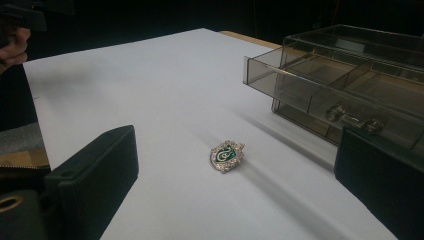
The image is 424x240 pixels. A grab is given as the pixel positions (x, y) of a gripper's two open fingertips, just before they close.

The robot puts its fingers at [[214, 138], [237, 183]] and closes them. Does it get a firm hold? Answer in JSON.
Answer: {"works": true}

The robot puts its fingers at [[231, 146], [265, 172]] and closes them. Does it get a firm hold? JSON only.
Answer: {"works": false, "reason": "finger_hits_object"}

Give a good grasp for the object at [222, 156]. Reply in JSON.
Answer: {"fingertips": [[220, 139], [237, 180]]}

